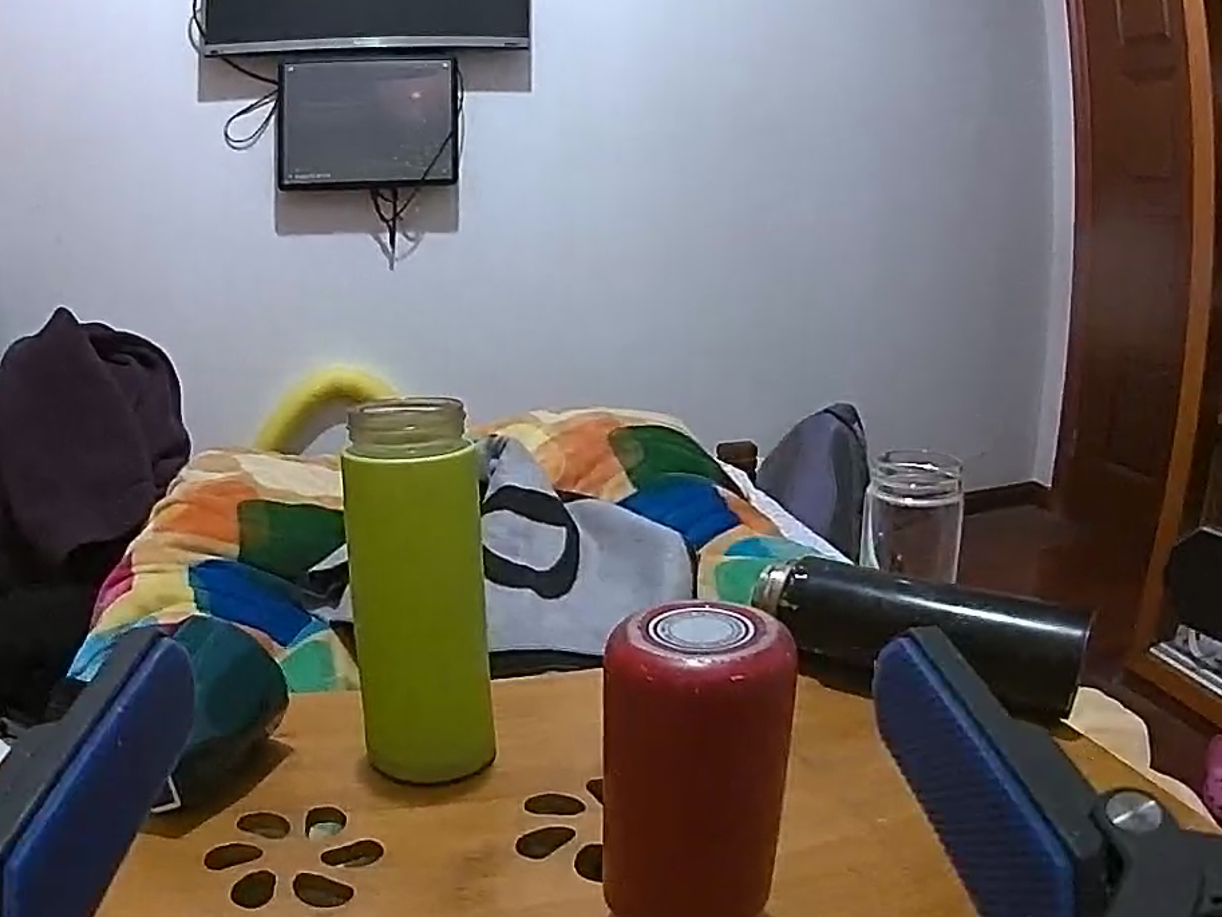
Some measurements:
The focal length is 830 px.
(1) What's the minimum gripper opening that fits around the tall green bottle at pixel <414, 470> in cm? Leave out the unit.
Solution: 6.0
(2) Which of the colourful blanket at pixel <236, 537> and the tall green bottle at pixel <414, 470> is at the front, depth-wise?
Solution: tall green bottle
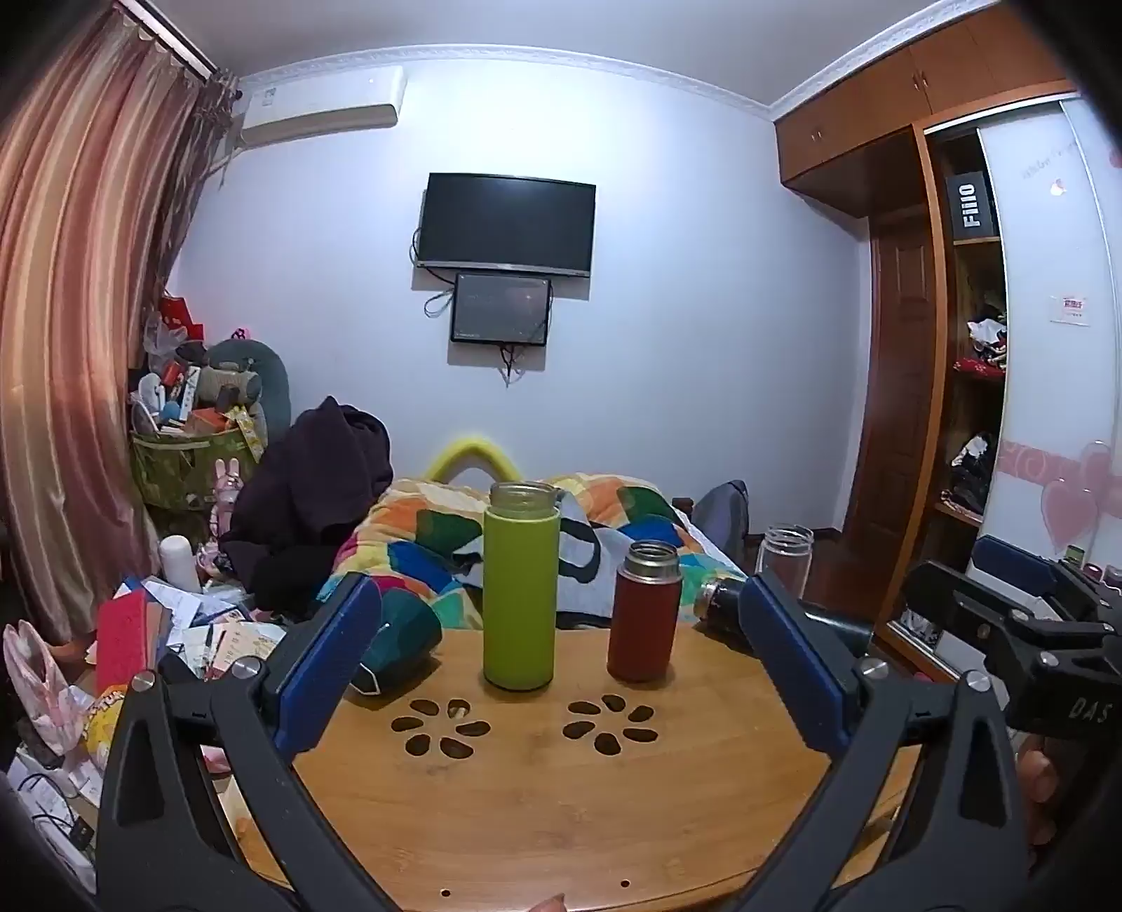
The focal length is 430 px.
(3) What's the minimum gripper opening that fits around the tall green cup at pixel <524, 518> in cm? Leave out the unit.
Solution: 6.0
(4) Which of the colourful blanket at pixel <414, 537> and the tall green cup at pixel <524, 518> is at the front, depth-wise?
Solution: tall green cup
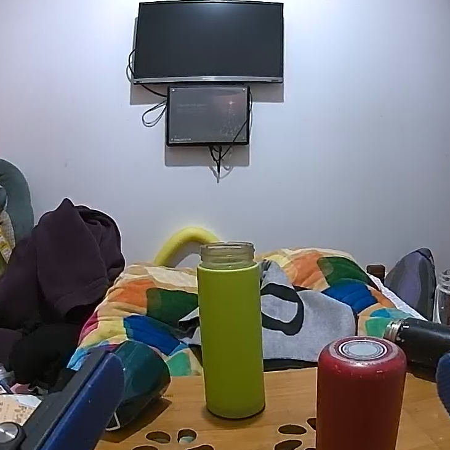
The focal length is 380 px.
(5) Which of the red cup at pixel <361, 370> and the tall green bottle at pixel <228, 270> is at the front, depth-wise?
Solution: red cup
